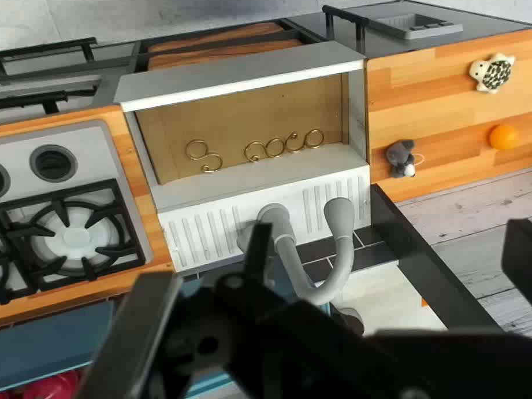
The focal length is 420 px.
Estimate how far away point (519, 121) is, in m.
0.716
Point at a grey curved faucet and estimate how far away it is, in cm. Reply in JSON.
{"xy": [345, 252], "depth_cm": 48.3}
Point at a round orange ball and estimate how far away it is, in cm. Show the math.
Location: (503, 136)
Edges: (488, 139), (518, 135)
Apparent size = sqrt((518 - 488)**2 + (139 - 135)**2) = 30 px
True size ~ 4.9 cm
Distance from the camera = focal length * true size / apparent size = 420 * 4.9 / 30 = 68.6 cm
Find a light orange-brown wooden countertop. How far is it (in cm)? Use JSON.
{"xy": [430, 104], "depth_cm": 64.1}
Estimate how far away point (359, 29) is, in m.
0.729
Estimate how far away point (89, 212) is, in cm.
53.5
